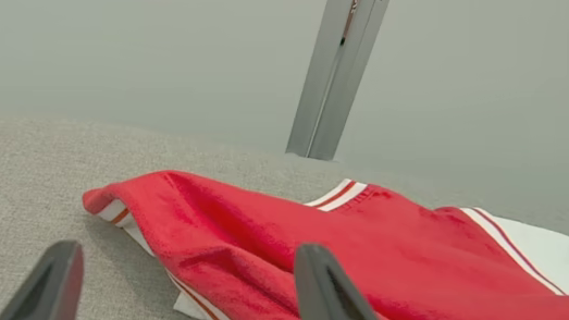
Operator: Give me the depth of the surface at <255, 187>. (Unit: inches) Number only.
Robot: 15.5
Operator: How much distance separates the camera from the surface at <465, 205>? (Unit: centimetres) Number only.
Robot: 46.3
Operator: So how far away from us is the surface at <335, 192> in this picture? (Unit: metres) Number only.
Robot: 0.399
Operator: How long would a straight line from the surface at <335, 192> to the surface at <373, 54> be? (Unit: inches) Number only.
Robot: 16.2
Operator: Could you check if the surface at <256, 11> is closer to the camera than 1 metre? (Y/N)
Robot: Y
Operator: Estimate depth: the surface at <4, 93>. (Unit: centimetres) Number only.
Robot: 73.3
